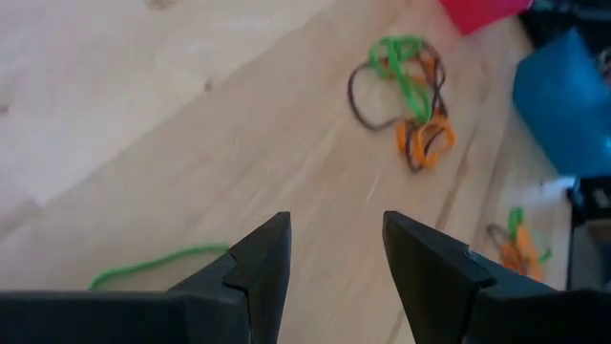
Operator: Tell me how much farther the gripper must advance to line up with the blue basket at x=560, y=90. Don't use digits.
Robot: Twenty-nine centimetres.
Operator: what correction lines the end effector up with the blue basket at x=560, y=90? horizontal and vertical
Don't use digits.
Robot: Thirty centimetres right; three centimetres up.
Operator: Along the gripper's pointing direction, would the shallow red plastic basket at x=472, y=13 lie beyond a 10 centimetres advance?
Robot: Yep.
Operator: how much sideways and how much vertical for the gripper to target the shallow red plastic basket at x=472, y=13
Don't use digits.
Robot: Seventeen centimetres right; eleven centimetres up.
